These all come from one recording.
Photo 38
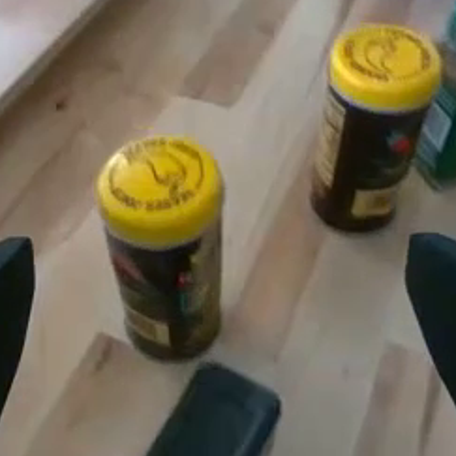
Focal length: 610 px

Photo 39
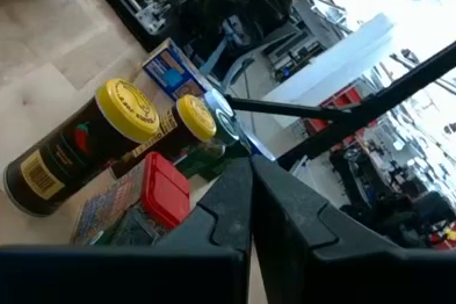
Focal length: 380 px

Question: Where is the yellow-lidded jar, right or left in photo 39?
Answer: left

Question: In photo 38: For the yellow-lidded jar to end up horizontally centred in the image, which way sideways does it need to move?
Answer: right

